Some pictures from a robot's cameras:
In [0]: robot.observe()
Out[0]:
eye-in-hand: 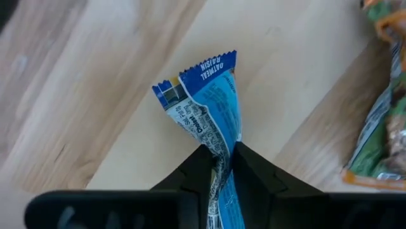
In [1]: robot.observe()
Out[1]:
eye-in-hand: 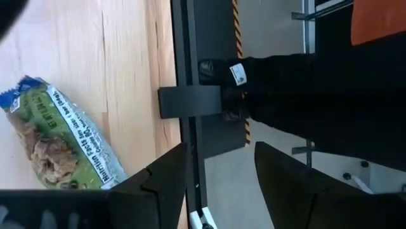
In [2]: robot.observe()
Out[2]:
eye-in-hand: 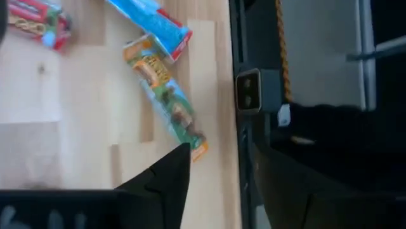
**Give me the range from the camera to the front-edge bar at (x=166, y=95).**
8.0 inches

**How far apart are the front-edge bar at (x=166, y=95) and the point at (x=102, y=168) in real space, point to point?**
3.8 inches

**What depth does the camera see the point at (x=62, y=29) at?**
7.0 inches

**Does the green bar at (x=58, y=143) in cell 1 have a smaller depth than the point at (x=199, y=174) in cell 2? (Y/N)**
Y

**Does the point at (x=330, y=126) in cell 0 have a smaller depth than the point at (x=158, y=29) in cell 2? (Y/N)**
Y

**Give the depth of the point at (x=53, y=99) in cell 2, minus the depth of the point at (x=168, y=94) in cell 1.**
1.0 inches

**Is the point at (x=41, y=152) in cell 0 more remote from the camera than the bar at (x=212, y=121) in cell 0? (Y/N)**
Y

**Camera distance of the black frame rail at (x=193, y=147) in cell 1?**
7.2 inches

